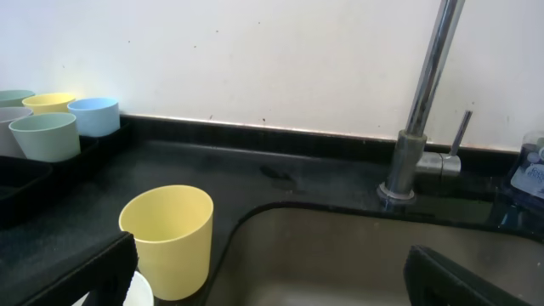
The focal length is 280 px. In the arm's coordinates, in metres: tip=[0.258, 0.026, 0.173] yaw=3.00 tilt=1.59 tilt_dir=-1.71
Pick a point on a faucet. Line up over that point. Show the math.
Faucet: pixel (414, 161)
Going straight down, the gripper lands: below the image
Error right in the image: about 0.194 m
Error up in the image: about 0.272 m
Image right, in the arm's axes = (cos(yaw), sin(yaw)) = (cos(3.00), sin(3.00)) = (-0.990, 0.141)
Image up, in the arm's axes = (-sin(yaw), cos(yaw)) = (-0.141, -0.990)
Move = error right * image right + error up * image up = 0.194 * (-0.990, 0.141) + 0.272 * (-0.141, -0.990) = (-0.230, -0.242) m
Target = tip + move = (0.258, 0.026) + (-0.230, -0.242) = (0.028, -0.216) m
Distance to move = sqrt((-0.230)^2 + (-0.242)^2) = 0.334 m
Lined up before moving (within 0.02 m)? 0.334 >= 0.02, so no
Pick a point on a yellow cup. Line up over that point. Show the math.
Yellow cup: pixel (167, 216)
Going straight down, the gripper lands: below the image
Error right in the image: about -0.104 m
Error up in the image: about 0.142 m
Image right, in the arm's axes = (cos(yaw), sin(yaw)) = (cos(3.00), sin(3.00)) = (-0.990, 0.141)
Image up, in the arm's axes = (-sin(yaw), cos(yaw)) = (-0.141, -0.990)
Move = error right * image right + error up * image up = -0.104 * (-0.990, 0.141) + 0.142 * (-0.141, -0.990) = (0.083, -0.155) m
Target = tip + move = (0.258, 0.026) + (0.083, -0.155) = (0.341, -0.129) m
Distance to move = sqrt(0.083^2 + (-0.155)^2) = 0.176 m
Lined up before moving (within 0.02 m)? 0.176 >= 0.02, so no
